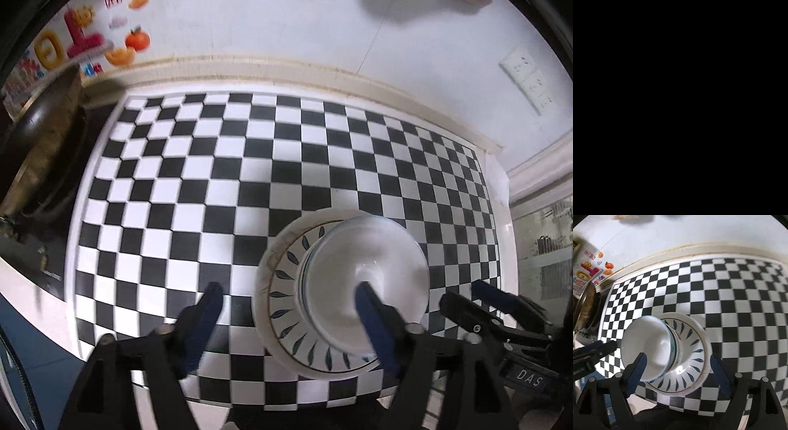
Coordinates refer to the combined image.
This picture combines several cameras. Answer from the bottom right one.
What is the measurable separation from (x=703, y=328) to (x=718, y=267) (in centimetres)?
21.9

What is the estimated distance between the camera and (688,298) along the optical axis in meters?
0.299

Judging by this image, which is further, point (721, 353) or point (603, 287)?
point (603, 287)

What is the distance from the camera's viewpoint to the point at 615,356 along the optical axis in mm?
336

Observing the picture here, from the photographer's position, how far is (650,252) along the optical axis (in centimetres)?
36.3

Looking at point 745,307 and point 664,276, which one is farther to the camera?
point 664,276

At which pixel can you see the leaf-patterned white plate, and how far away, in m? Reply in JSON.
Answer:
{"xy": [695, 347], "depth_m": 0.218}

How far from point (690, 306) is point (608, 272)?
0.569m

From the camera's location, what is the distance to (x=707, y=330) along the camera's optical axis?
253 millimetres

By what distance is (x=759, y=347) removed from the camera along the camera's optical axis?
194 millimetres

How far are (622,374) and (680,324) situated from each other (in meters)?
0.177

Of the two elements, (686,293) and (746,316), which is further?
(686,293)

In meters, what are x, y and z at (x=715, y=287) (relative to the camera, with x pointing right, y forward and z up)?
(0.103, 0.281, 0.104)

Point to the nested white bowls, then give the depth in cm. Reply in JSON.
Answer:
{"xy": [649, 344], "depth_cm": 20.5}

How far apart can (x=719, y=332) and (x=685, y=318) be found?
9.4 centimetres

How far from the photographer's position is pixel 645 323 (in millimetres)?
183

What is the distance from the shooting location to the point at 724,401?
0.593 ft

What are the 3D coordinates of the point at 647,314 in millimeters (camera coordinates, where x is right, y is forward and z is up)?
(-110, 333, 28)

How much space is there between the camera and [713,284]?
0.938 ft
